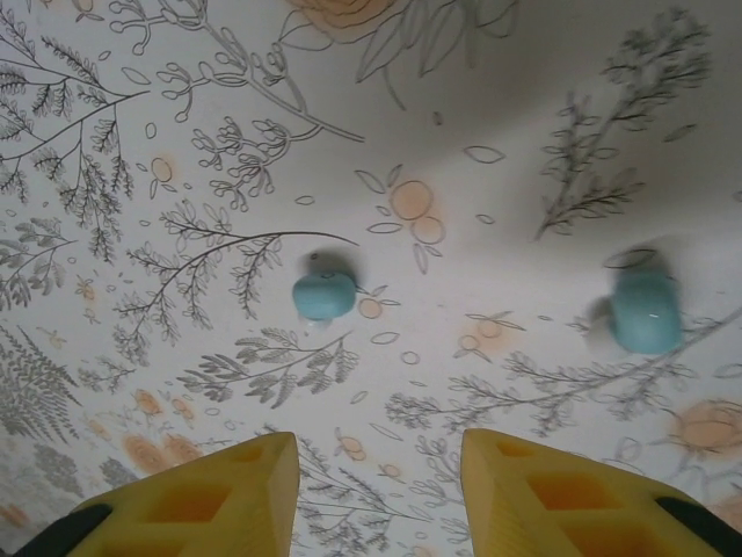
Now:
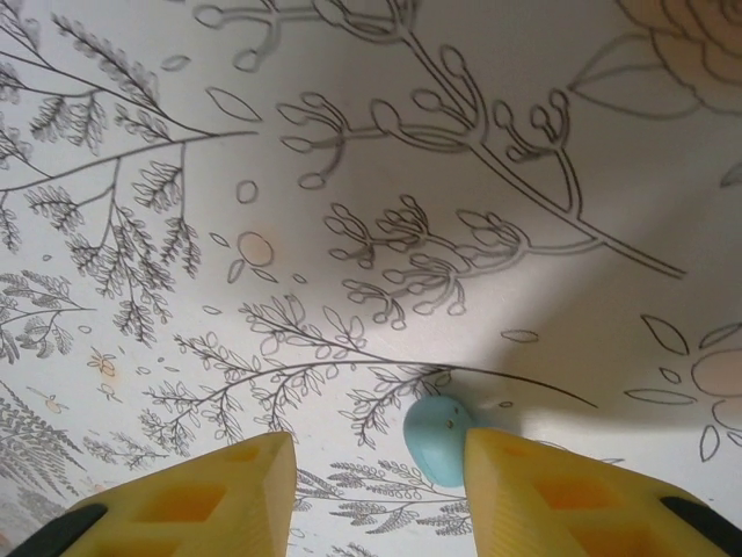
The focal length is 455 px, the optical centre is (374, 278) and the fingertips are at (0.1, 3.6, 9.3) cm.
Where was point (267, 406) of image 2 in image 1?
[188, 298]
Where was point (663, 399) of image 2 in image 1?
[387, 229]
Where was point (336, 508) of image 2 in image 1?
[248, 388]
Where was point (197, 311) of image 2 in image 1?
[137, 226]
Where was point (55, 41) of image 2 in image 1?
[43, 51]
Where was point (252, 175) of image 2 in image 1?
[151, 119]
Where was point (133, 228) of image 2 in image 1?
[94, 169]
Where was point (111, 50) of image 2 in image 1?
[72, 52]
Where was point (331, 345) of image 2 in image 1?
[213, 233]
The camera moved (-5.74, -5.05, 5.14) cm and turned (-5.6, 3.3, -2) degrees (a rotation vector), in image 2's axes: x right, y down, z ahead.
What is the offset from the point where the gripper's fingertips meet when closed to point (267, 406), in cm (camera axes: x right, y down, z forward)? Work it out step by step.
In image 1: (188, 298)
Lens distortion: small
With the camera's turn undone = (188, 298) rotated by (5.6, -3.3, 2) degrees = (157, 246)
Shift in y = 246 - 406 = -160 px
Pixels from centre = 246 - 278 = -32 px
Depth = (focal length * move down - pixels from centre * move ahead) / shift = (455 * (-5.05) - (-32) * 5.14) / (-160) = (-2297.75 - (-164.48)) / (-160) = -2133.27 / (-160) = 13.3 cm
Right of the camera = (x - centre x) * depth / focal length = (267 - 374) * 13.3 / 455 = -3.1 cm
Down from the camera = (y - centre y) * depth / focal length = (406 - 278) * 13.3 / 455 = 3.7 cm
Offset = (right, down, depth) - fingertips = (-3.1, 3.7, 13.3) - (0.1, 3.6, 9.3) = (-3.2, 0.1, 4.0) cm
Between the fingers? no
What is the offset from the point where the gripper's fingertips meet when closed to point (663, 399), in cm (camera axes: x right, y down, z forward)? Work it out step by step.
In image 1: (387, 229)
Lens distortion: small
With the camera's turn undone = (387, 229) rotated by (5.6, -3.3, 2) degrees = (363, 183)
Shift in x = 363 - 663 = -300 px
Pixels from centre = 363 - 374 = -11 px
Depth = (focal length * move right - pixels from centre * move ahead) / shift = (455 * (-5.74) - (-11) * 5.14) / (-300) = (-2611.7 - (-56.54)) / (-300) = -2555.16 / (-300) = 8.5 cm
Right of the camera = (x - centre x) * depth / focal length = (663 - 374) * 8.5 / 455 = 5.4 cm
Down from the camera = (y - centre y) * depth / focal length = (399 - 278) * 8.5 / 455 = 2.3 cm
Offset = (right, down, depth) - fingertips = (5.4, 2.3, 8.5) - (0.1, 3.6, 9.3) = (5.3, -1.3, -0.8) cm
Between the fingers? no
